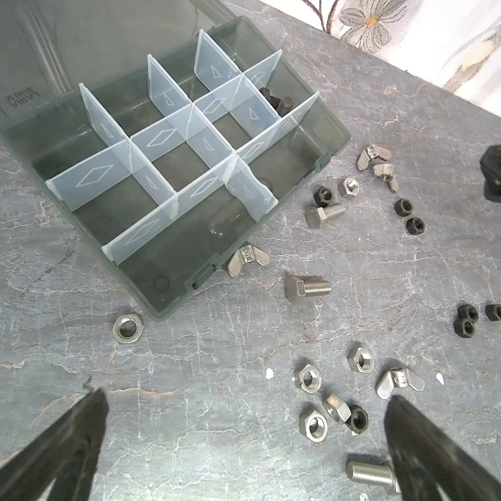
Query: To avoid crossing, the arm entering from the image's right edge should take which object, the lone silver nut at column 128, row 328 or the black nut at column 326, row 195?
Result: the black nut
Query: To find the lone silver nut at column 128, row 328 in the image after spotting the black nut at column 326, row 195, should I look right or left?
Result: left
